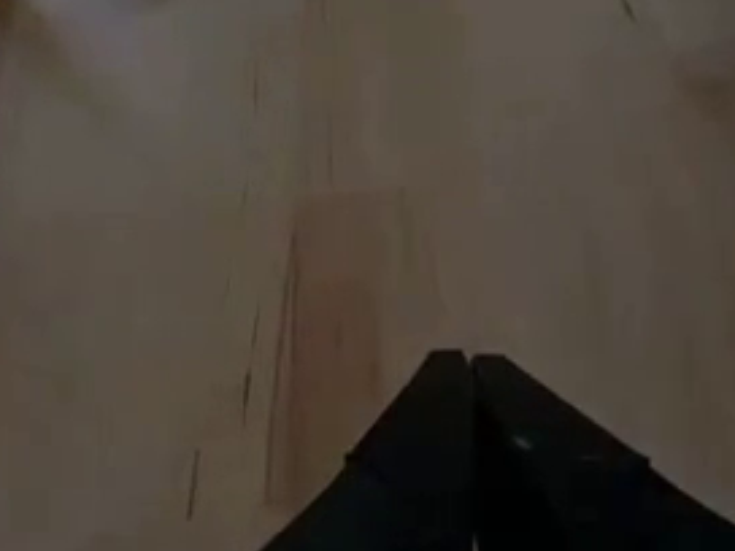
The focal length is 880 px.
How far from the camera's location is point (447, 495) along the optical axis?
69 mm

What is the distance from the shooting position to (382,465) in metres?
0.075

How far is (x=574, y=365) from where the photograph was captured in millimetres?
162

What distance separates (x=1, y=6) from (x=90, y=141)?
4.10 inches

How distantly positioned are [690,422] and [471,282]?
2.06 inches

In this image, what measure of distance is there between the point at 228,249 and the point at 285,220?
0.050 feet

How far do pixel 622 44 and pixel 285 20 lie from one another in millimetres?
101

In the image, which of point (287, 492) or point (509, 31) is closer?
point (287, 492)

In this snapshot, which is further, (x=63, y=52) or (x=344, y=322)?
(x=63, y=52)

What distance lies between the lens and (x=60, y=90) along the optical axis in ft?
0.903

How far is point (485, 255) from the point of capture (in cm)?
18.3

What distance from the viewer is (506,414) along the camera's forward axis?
86 millimetres

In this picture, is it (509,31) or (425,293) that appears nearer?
(425,293)

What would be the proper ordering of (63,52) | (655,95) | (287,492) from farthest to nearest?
1. (63,52)
2. (655,95)
3. (287,492)

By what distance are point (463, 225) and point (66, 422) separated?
9.8 centimetres

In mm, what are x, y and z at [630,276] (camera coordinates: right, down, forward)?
(51, 0, 168)

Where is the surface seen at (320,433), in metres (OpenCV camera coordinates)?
(-0.009, 0.031, 0.173)

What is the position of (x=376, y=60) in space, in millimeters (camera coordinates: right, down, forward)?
(3, -57, 230)

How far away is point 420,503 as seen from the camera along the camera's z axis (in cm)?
6.8

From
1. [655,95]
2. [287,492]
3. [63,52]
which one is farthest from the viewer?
[63,52]

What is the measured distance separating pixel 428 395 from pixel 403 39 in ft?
0.523

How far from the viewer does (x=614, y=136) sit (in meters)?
0.188

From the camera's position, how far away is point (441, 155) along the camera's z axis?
0.666 feet
